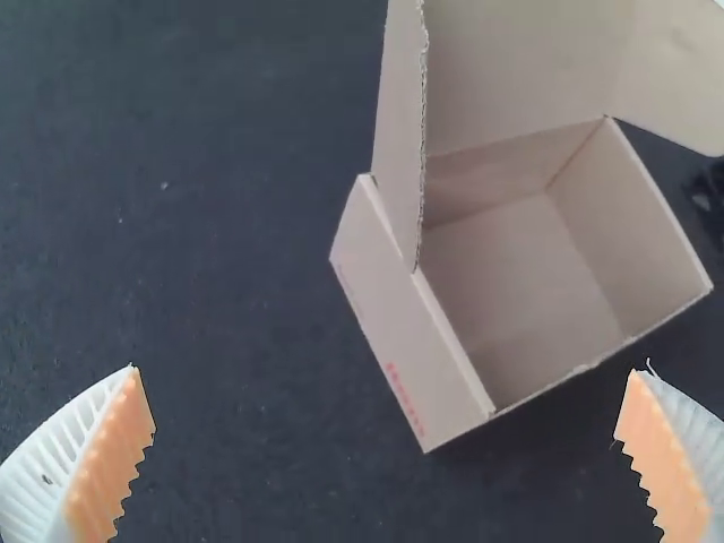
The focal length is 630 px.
Distance from the point at 431,312 to the point at 611,174 (metres)? Round it. Just the number.

0.18

The point at 611,174 is less than 0.3m from camera, true? Answer yes or no.

no

closer one? the point at 479,226 / the point at 701,500

point at 701,500

How far apart are the point at 360,355 and the point at 118,177 in real space, point to point (metres)? Round it. Just the number.

0.19

Okay, the point at 360,355 versus the point at 431,312: which one's closer to the camera?

point at 431,312

What's the distance to the point at 328,500 from the camera position (metres)? Round it. Just the number.

0.31

Need depth of the point at 118,177 from the camera. In metres, please. Round it. Just the number.

0.36

